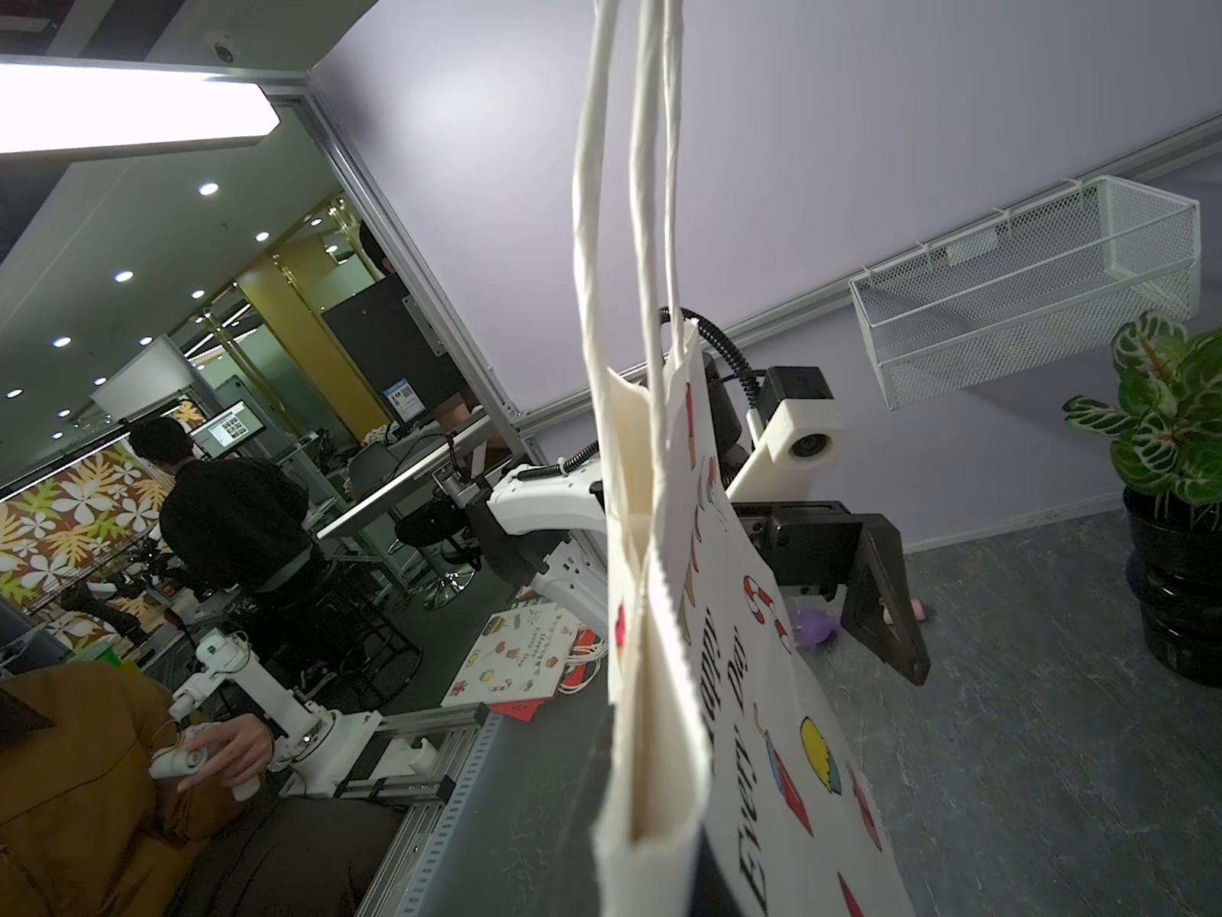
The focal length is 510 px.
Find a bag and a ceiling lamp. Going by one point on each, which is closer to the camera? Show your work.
Bag: at (738, 766), depth ≈ 7.7 cm
Ceiling lamp: at (24, 106), depth ≈ 42.3 cm
Comparison: 7.7 < 42.3
Closer: bag
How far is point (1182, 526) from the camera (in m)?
0.426
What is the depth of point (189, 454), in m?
2.467
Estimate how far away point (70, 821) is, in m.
0.747
